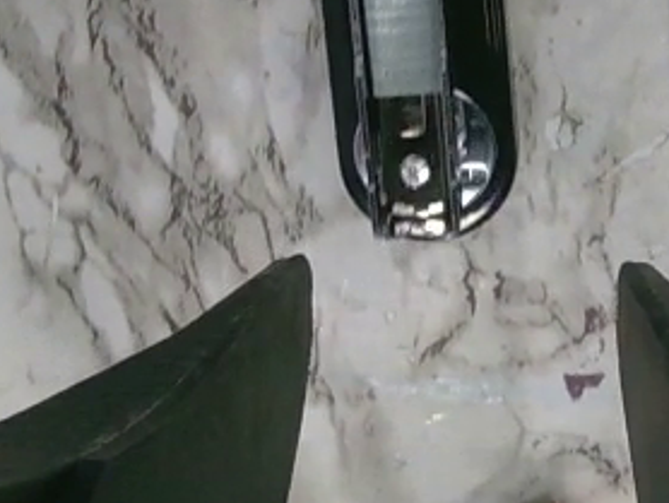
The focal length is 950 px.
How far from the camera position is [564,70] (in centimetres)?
18.6

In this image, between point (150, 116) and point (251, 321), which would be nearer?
point (251, 321)

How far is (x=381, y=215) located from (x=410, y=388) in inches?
2.43

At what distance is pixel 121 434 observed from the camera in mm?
88

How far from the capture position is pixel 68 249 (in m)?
0.222

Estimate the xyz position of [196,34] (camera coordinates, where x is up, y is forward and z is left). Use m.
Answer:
(0.044, 0.196, 0.028)

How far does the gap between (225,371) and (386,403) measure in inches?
4.87

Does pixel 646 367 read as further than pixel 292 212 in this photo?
No

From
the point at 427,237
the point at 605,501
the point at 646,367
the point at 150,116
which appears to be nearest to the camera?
the point at 646,367

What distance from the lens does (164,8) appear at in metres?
0.195

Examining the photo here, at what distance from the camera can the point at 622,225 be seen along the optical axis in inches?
7.82

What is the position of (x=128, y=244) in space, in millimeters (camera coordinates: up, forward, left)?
(2, 219, 44)

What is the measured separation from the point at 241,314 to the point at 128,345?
0.113 m

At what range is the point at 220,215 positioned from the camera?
0.697ft

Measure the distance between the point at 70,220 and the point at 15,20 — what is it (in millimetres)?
44

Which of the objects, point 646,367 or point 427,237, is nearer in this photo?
point 646,367

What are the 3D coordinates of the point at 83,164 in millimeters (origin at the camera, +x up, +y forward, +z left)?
(19, 212, 53)

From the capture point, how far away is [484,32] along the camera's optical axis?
0.177 m

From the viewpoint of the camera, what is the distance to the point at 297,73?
0.643 feet

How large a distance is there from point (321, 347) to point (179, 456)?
0.422 feet

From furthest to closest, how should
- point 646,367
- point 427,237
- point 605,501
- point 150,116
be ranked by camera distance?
point 605,501, point 150,116, point 427,237, point 646,367

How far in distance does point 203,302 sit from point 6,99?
6.0 centimetres

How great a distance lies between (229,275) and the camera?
0.718 feet
